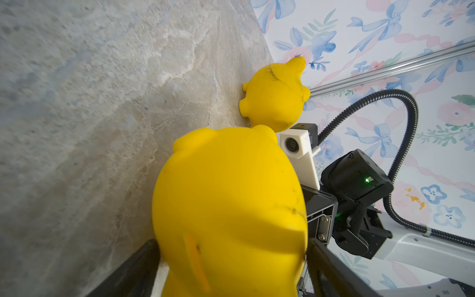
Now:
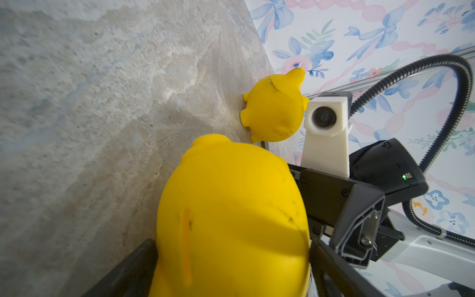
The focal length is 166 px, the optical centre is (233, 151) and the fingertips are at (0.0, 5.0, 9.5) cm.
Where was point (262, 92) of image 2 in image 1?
[261, 81]
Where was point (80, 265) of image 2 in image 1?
[72, 244]
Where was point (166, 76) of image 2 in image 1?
[162, 59]
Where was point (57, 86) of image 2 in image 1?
[45, 60]
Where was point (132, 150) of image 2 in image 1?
[126, 132]
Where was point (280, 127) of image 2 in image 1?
[279, 118]
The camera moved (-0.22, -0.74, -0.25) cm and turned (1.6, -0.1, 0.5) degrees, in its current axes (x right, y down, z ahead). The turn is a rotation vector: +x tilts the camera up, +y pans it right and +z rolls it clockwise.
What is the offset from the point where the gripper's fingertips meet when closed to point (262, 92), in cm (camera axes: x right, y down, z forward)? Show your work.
Match in image 1: (261, 81)
Lens distortion: small
Corrected for the turn = (261, 81) rotated by (-1.6, 0.1, -0.5) degrees = (260, 86)
Shift in y = 86 - 92 = -6 px, too small to triangulate
Estimated depth ≈ 27.0 cm
Right of the camera ≈ 4.6 cm
Down from the camera ≈ -9.0 cm
Offset = (right, down, depth) - fingertips = (4.6, -9.0, 27.0) - (0.0, 5.0, 9.5) = (4.6, -14.0, 17.5) cm
Would the fingertips close on that exact spot? no
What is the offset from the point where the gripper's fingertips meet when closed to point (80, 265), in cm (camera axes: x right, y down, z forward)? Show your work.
Match in image 1: (72, 244)
Lens distortion: small, but non-square pixels can throw off triangulation
Estimated depth ≈ 8.2 cm
Right of the camera ≈ -7.6 cm
Down from the camera ≈ 5.3 cm
Offset = (right, down, depth) - fingertips = (-7.6, 5.3, 8.2) - (0.0, 5.0, 9.5) = (-7.6, 0.3, -1.3) cm
Would the fingertips close on that exact spot? no
